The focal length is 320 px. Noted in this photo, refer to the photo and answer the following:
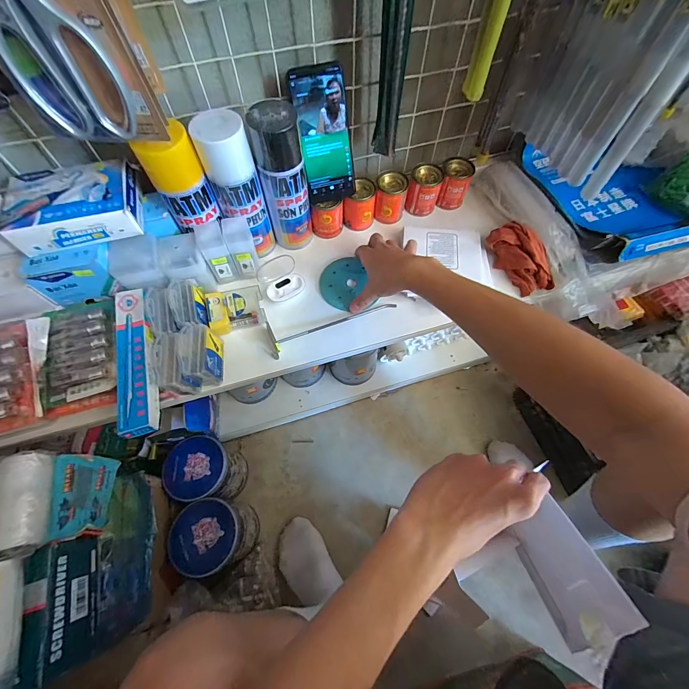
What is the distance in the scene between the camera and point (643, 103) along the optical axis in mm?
360

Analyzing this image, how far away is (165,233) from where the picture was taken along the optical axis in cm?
46.1

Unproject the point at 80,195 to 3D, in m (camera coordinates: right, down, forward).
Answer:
(-0.326, -0.183, 0.393)

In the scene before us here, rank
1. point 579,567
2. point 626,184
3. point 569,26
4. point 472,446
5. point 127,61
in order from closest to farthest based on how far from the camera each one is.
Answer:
point 127,61, point 579,567, point 569,26, point 626,184, point 472,446

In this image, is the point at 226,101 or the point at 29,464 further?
the point at 226,101

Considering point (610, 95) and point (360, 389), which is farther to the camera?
point (360, 389)

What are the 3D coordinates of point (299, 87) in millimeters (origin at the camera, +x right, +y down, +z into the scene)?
(-58, -334, 415)

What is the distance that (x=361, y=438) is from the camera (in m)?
0.772

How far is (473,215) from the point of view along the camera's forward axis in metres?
0.577

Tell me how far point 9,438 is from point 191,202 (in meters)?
0.380

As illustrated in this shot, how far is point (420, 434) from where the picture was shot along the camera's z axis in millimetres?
774

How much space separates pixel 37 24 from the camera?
25.1cm

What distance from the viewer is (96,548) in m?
0.393

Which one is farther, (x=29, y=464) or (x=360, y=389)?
(x=360, y=389)

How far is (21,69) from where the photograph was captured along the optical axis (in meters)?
0.281

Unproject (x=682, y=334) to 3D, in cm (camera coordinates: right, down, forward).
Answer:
(75.3, -2.2, 71.0)

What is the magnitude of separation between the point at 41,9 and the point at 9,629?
522 mm

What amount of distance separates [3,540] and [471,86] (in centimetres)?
74.4

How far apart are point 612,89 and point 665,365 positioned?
0.570m

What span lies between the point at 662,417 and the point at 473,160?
521 mm

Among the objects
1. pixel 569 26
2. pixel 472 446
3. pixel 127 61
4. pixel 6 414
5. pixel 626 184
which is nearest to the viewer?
pixel 127 61

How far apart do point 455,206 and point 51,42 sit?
0.552 meters

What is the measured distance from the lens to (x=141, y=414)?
1.234 ft
